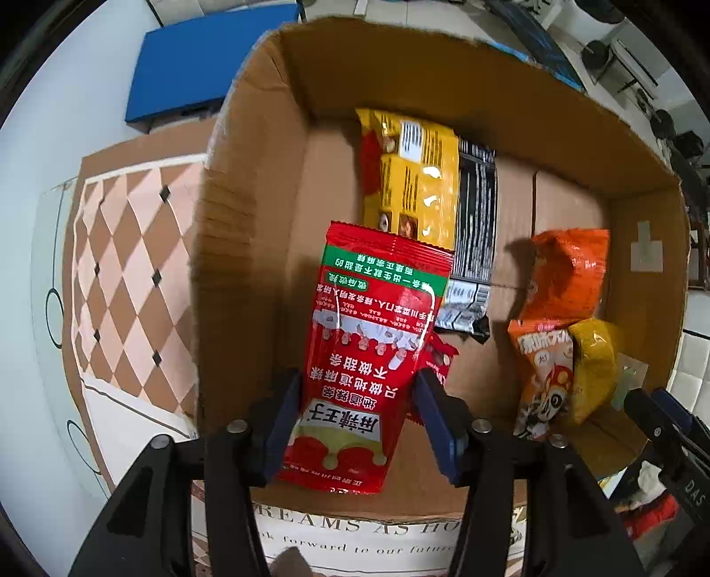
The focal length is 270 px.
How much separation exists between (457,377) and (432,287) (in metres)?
0.134

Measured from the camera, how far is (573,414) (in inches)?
6.63

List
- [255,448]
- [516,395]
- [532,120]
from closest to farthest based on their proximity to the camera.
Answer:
[255,448] < [532,120] < [516,395]

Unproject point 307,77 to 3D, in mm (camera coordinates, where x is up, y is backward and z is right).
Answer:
(144, -129, -32)

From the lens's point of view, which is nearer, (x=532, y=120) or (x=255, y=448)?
(x=255, y=448)

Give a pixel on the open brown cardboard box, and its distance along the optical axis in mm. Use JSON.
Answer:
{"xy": [249, 187], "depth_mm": 125}

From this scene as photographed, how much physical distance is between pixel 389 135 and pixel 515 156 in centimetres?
12.5

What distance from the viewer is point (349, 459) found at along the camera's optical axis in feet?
0.365

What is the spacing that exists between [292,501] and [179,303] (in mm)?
197

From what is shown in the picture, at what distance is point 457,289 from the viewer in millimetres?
164

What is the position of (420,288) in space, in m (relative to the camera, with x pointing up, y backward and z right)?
(0.005, -0.108, 0.025)

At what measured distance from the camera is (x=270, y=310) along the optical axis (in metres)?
0.182

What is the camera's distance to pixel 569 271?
0.507 ft

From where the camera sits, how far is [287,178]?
0.557 ft

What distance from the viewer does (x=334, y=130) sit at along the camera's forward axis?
188 millimetres

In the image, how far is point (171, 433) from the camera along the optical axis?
0.229 m

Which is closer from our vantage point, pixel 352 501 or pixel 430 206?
pixel 352 501

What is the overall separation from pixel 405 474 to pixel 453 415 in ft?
0.310
